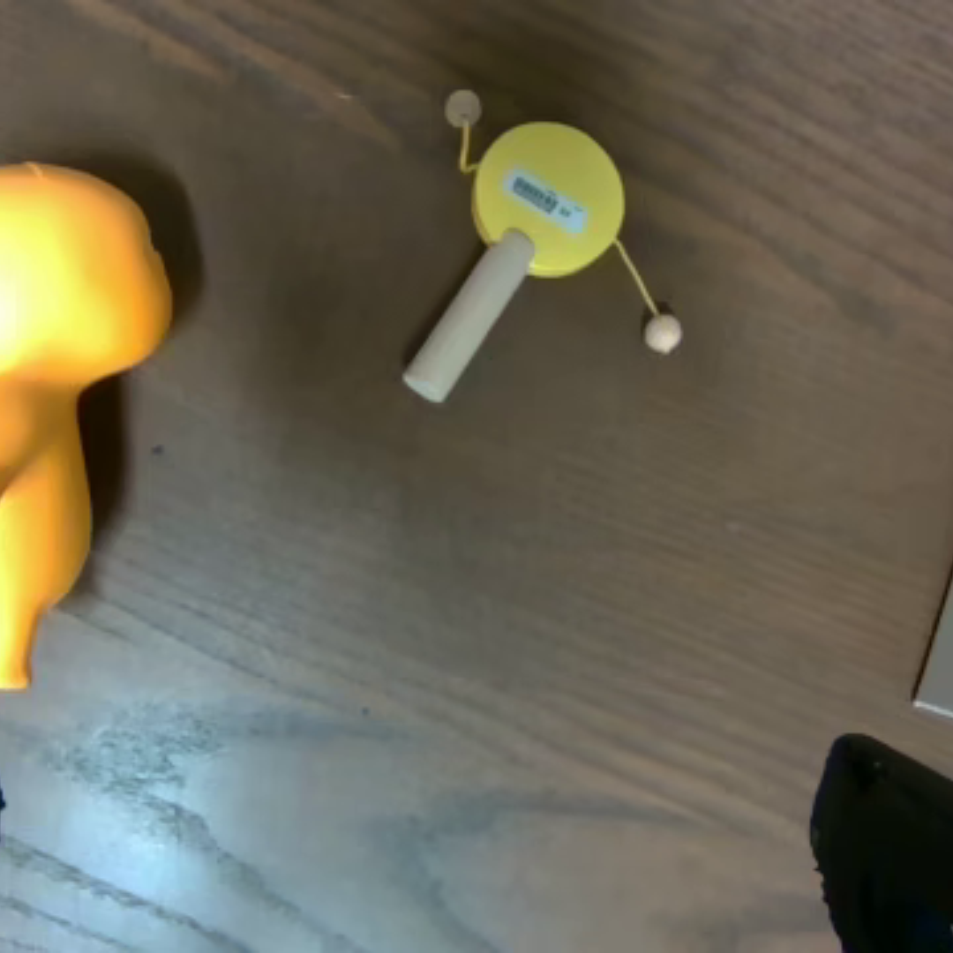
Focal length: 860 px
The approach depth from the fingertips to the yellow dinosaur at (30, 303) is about 0.140 m.
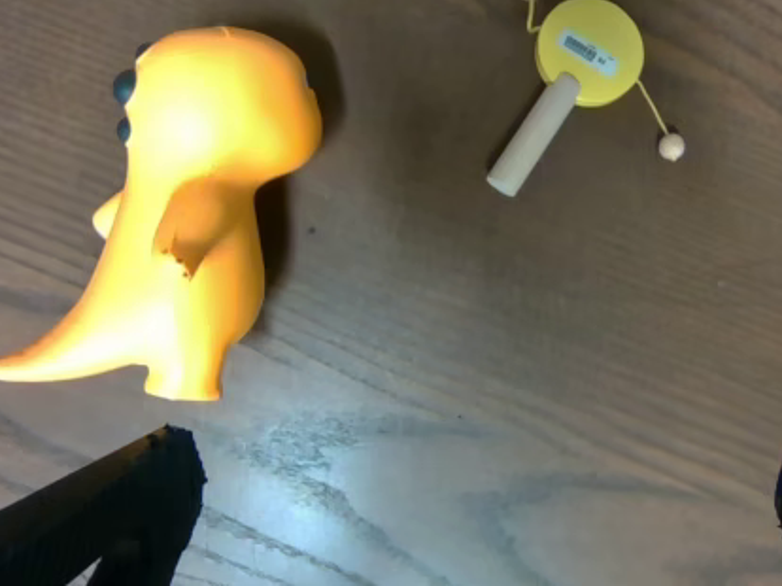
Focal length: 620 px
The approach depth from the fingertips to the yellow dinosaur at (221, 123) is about 0.140 m.
